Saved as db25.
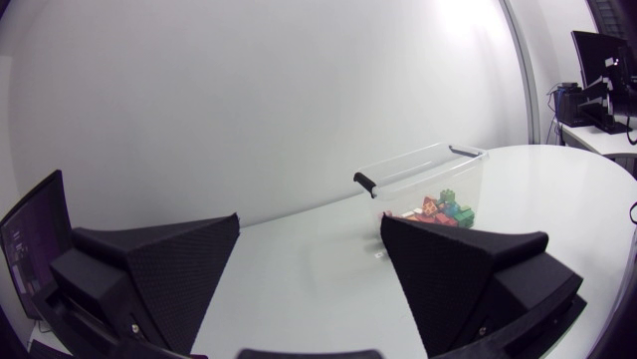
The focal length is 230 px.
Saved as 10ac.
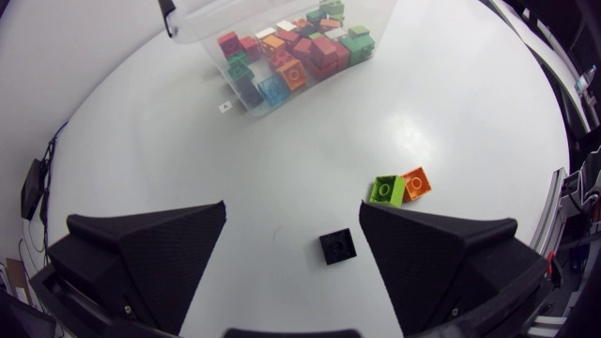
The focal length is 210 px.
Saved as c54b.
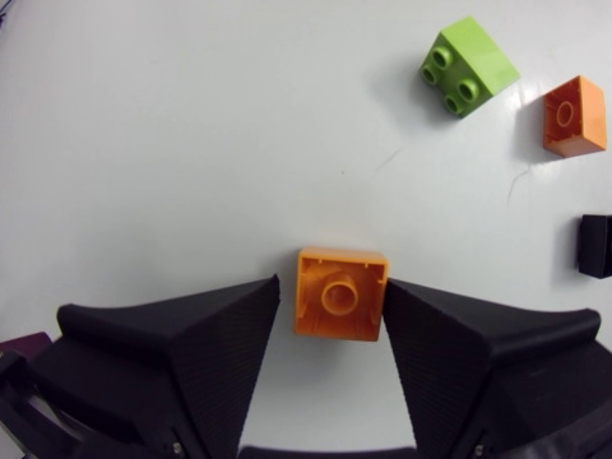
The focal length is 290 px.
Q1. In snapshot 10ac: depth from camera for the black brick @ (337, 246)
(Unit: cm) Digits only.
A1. 19.7

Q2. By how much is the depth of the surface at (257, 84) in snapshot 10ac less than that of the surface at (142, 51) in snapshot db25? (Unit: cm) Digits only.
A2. 42.3

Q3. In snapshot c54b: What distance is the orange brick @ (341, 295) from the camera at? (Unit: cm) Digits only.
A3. 10.3

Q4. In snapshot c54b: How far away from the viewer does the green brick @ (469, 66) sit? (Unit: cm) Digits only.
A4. 7.8

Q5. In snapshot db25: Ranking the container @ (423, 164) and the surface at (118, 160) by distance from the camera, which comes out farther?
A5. surface at (118, 160)

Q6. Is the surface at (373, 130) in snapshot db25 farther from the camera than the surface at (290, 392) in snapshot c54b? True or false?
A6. True.

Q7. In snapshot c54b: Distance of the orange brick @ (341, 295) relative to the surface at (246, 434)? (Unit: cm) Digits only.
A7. 11.7

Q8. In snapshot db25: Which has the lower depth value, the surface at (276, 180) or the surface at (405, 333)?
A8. surface at (405, 333)

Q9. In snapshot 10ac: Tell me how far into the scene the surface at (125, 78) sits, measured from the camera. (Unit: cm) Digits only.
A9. 37.3

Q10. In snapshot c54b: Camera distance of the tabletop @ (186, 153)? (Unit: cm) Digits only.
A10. 12.8

